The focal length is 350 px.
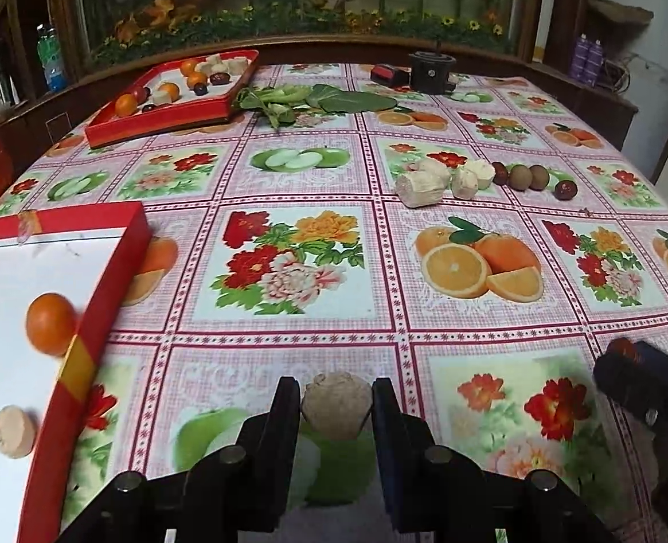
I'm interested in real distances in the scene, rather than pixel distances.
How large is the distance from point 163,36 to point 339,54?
65.4cm

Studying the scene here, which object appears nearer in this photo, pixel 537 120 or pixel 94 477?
pixel 94 477

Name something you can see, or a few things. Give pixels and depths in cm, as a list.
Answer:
- fruit-and-flower printed cloth (483, 264): 21.2 cm
- pale beige fruit chunk (338, 403): 11.0 cm

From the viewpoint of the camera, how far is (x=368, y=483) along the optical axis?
0.397ft

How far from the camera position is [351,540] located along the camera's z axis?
0.341 ft

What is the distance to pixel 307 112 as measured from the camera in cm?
39.5

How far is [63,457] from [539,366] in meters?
0.24

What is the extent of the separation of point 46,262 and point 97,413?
14.6 cm

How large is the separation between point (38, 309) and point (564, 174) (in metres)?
0.46

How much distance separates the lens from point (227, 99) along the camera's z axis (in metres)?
0.35

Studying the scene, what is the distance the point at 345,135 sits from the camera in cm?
33.9

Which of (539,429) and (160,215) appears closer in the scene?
(539,429)

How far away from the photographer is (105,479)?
0.11m

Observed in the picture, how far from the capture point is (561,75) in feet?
3.50

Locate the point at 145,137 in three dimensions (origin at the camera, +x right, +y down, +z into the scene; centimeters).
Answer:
(-22.7, -16.6, 36.4)

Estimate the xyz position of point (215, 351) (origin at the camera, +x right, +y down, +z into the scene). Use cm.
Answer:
(-5.9, 3.9, 16.4)

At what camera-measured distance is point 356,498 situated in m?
0.12

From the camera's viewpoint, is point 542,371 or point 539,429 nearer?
point 539,429
